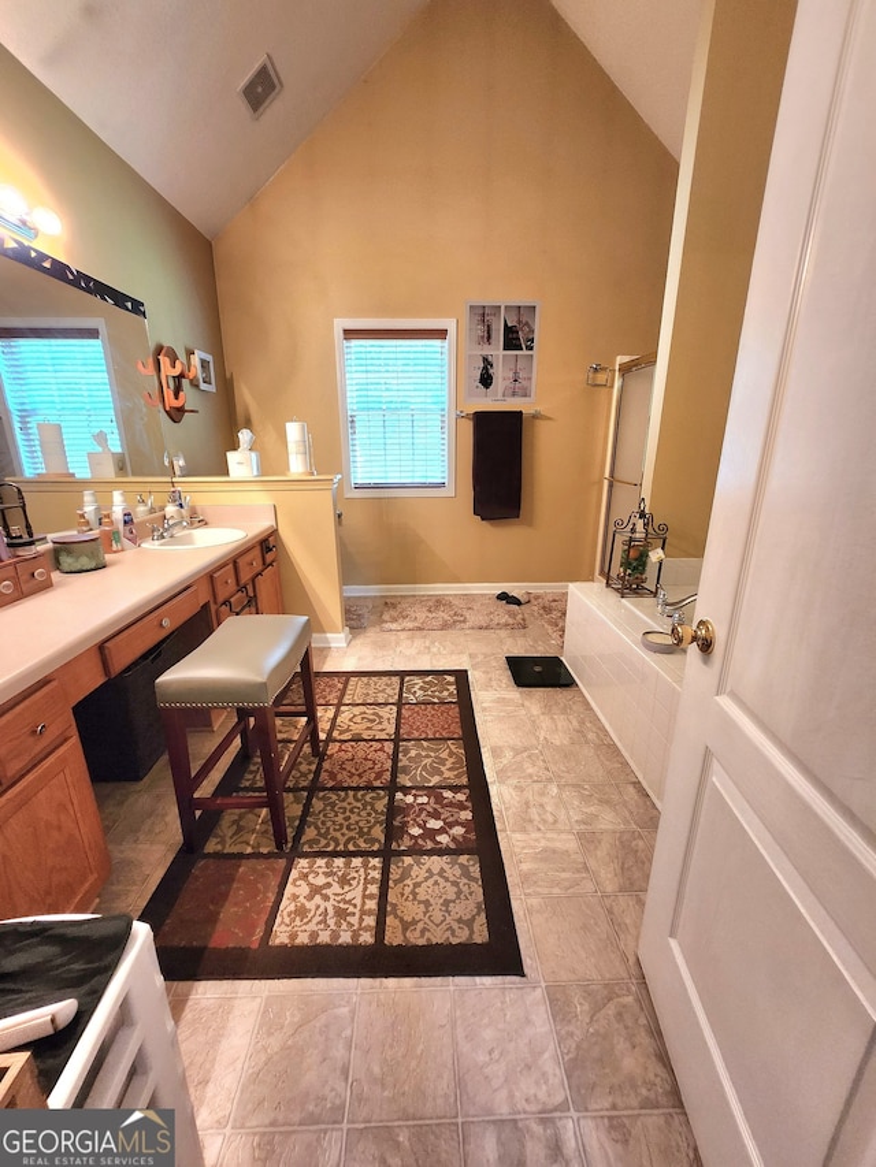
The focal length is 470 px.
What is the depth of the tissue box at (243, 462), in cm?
263.1
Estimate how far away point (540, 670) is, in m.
2.578
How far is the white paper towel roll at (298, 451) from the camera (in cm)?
264.2
